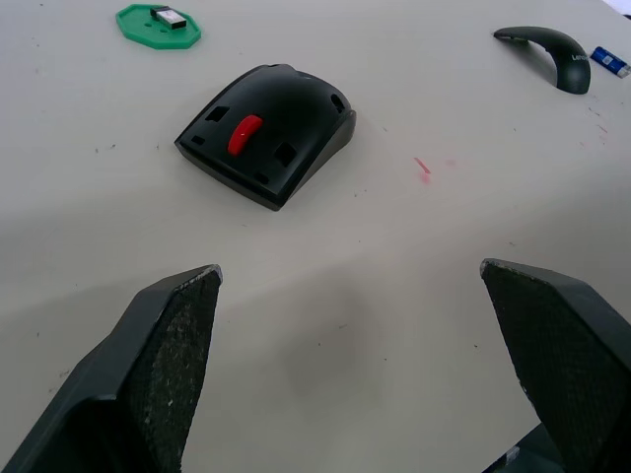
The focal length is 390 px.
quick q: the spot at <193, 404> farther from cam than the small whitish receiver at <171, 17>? No
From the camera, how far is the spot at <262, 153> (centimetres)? Around 16.7cm
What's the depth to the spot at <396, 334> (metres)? Around 0.145m
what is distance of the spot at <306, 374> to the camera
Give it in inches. Around 5.0in
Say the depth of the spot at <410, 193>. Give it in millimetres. Around 197mm
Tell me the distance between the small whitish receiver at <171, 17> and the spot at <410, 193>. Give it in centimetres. Around 16.9cm
